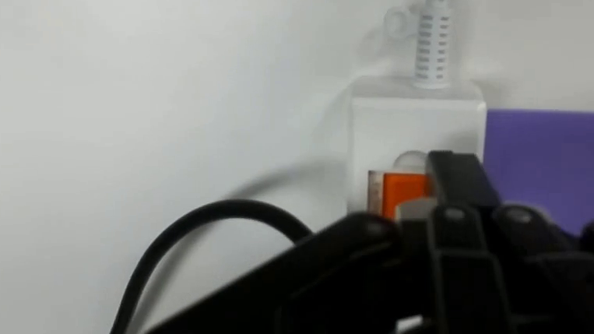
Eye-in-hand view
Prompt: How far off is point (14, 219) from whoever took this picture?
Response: Point (14, 219) sits about 275 mm away.

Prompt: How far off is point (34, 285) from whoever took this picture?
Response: Point (34, 285) sits about 286 mm away.

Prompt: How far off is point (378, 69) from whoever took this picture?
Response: Point (378, 69) sits about 227 mm away.

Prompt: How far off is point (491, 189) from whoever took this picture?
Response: Point (491, 189) sits about 141 mm away.

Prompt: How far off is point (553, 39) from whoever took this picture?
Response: Point (553, 39) sits about 212 mm away.

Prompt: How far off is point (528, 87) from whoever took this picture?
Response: Point (528, 87) sits about 220 mm away.

